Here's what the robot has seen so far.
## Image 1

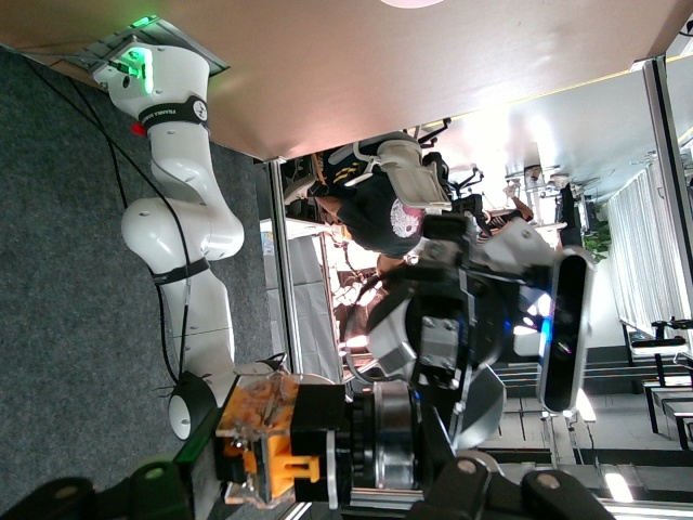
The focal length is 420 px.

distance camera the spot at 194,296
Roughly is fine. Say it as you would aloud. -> Seventy-four centimetres
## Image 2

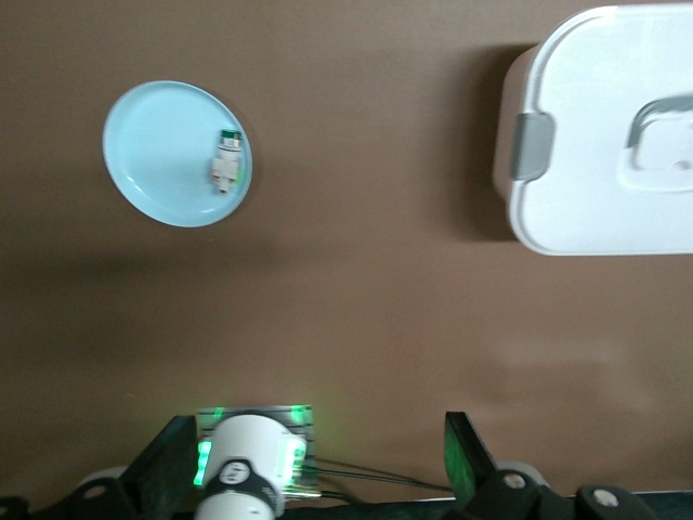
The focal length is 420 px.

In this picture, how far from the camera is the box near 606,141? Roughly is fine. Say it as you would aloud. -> Forty-one centimetres
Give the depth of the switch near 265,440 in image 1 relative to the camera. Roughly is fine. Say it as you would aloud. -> Twelve centimetres
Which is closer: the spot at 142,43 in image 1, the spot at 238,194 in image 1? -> The spot at 142,43 in image 1
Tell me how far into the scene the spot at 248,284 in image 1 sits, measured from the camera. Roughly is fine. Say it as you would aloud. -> One hundred forty-six centimetres
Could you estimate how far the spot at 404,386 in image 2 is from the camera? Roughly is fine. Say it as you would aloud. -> Seventy-two centimetres
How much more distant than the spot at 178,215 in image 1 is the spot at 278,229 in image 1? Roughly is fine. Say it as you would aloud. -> Seventy-seven centimetres
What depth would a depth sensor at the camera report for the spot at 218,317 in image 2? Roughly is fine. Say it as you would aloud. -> Sixty-five centimetres
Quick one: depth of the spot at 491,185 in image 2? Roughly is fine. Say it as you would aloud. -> Fifty-eight centimetres
